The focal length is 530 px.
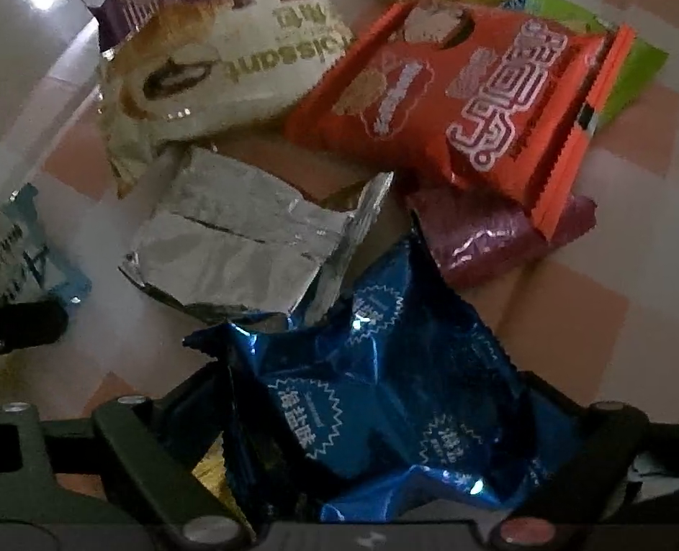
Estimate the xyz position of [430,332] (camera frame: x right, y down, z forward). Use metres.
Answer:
(0.022, 0.014, 0.127)

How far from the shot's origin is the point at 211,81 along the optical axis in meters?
0.186

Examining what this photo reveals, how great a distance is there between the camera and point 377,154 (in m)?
0.179

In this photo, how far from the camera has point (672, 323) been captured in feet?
0.536

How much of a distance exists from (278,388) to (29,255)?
0.491 feet

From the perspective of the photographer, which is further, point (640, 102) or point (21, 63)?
point (21, 63)

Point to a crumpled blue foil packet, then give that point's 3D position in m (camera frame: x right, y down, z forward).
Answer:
(387, 371), at (0.011, 0.022, 0.121)

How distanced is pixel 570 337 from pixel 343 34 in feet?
0.486

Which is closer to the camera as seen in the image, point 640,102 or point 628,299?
point 628,299

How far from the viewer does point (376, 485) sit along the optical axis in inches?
4.28

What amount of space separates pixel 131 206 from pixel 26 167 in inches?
3.48

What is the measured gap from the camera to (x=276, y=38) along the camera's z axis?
0.195 metres

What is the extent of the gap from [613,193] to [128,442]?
0.612 feet

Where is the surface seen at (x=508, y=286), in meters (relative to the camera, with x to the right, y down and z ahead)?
(0.059, 0.004, 0.180)

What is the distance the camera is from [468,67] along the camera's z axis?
6.78 inches

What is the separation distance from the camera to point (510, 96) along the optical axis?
0.160 metres

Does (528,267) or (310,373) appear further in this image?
(528,267)

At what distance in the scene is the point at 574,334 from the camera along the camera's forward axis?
16.9 cm
